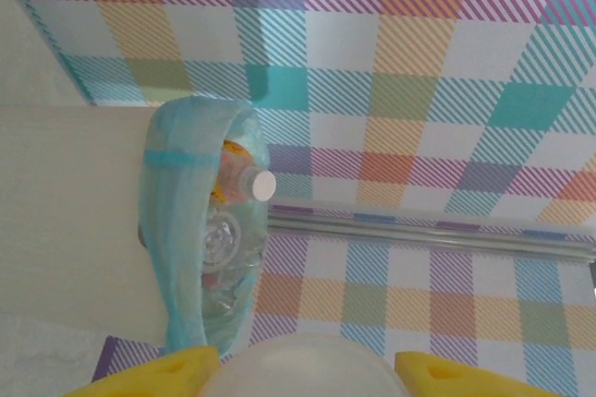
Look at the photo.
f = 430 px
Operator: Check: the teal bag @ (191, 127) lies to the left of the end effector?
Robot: yes
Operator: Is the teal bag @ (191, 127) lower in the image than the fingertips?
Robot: no
